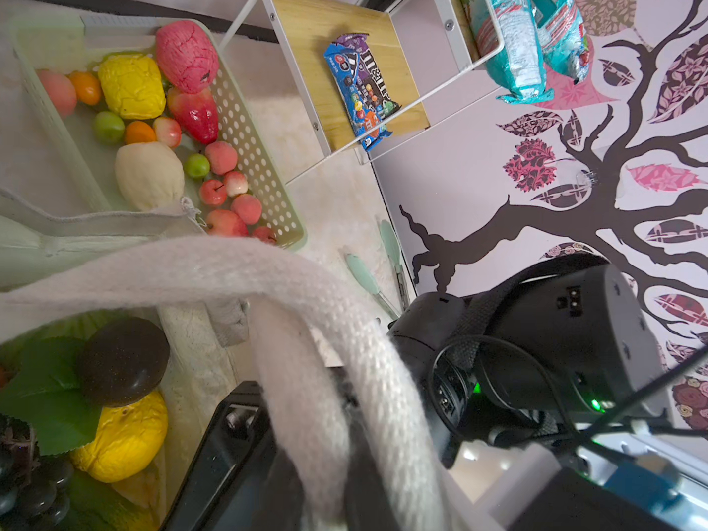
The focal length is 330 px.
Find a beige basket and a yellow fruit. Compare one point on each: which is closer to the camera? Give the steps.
Beige basket: pixel (64, 43), depth ≈ 32.8 cm
Yellow fruit: pixel (131, 78), depth ≈ 36.5 cm
Comparison: 32.8 < 36.5
Closer: beige basket
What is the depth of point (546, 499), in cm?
8.2
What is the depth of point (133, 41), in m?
0.373
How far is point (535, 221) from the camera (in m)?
0.617
